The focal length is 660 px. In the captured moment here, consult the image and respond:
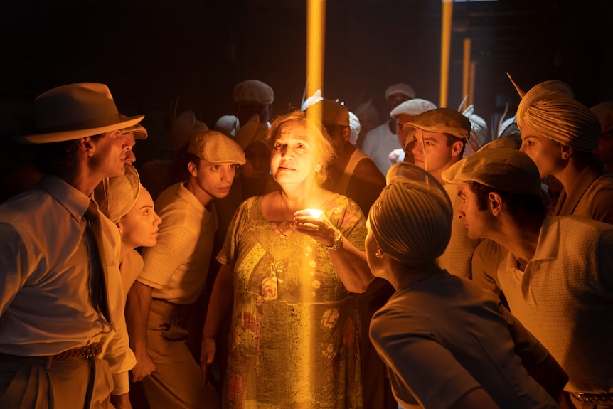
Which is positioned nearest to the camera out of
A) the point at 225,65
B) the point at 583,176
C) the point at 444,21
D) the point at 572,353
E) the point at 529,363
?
the point at 529,363

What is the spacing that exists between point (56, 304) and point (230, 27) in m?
7.27

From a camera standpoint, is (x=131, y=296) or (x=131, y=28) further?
(x=131, y=28)

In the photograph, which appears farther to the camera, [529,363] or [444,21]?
[444,21]

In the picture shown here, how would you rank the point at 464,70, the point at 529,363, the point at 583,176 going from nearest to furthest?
the point at 529,363 < the point at 583,176 < the point at 464,70

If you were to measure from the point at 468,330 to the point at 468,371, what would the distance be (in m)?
0.14

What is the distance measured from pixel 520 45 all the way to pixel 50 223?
1588 centimetres

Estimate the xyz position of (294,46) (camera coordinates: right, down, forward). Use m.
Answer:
(-0.18, -2.43, 10.22)

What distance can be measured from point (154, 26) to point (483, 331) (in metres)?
9.53

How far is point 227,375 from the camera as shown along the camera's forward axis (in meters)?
3.69

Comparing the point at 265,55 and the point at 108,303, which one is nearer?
the point at 108,303

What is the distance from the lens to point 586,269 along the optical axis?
2703 mm

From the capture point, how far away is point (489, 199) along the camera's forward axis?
2.86m

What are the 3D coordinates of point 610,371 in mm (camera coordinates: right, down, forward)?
(1258, 691, 2748)

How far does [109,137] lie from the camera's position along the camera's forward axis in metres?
2.99

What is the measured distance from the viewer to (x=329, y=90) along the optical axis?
11188 millimetres

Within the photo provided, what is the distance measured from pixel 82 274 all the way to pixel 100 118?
699 millimetres

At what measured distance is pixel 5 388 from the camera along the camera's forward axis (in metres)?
2.65

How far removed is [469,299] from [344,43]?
9.90 metres

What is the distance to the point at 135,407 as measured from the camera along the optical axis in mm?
4223

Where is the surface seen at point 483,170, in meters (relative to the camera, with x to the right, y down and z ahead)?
(0.75, -0.15, 2.83)

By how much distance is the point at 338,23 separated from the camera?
11359mm

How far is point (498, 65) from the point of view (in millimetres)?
19453
